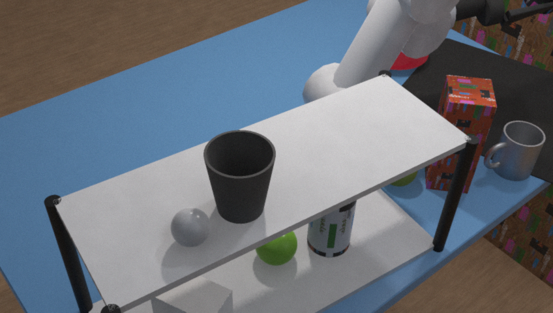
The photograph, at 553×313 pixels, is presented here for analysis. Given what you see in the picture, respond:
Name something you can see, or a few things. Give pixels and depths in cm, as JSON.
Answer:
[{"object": "cup", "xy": [240, 161], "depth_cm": 70.4}, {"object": "mug", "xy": [514, 154], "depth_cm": 104.1}, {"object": "ball", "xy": [190, 227], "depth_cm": 63.6}, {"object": "box", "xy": [469, 117], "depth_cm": 94.6}]

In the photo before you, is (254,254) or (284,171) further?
(254,254)

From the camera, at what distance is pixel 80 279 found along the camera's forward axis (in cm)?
79.9

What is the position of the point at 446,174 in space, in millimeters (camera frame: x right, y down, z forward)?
(286, 30, 1030)

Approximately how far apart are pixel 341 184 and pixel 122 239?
26.3 cm

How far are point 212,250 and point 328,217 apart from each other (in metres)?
0.249

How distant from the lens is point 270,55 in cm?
135.5

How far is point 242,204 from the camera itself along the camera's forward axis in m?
0.662

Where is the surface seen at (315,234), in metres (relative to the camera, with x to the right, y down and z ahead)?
(0.057, 0.115, 0.904)

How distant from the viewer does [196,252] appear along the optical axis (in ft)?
2.160

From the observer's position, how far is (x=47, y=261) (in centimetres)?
92.2

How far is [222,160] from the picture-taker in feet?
2.275

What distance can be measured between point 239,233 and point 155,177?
0.137 m

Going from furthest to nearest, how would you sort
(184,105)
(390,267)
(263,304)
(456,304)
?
(456,304), (184,105), (390,267), (263,304)

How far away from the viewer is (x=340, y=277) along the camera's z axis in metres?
0.902

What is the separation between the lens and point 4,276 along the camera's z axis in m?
0.907

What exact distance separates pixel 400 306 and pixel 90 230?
145.5cm

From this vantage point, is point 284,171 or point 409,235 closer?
point 284,171
